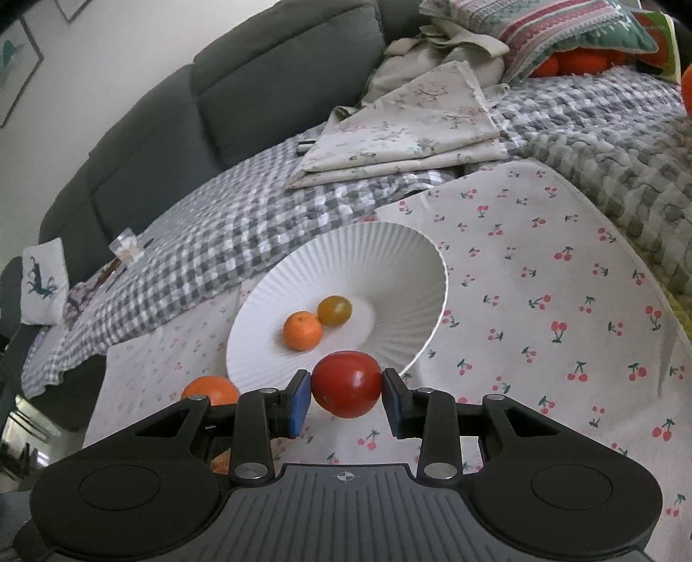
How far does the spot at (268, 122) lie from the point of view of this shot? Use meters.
0.771 m.

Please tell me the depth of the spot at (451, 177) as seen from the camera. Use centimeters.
37.2 cm.

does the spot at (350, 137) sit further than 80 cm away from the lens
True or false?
False.

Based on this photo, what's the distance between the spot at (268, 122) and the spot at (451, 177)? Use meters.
0.622 m.

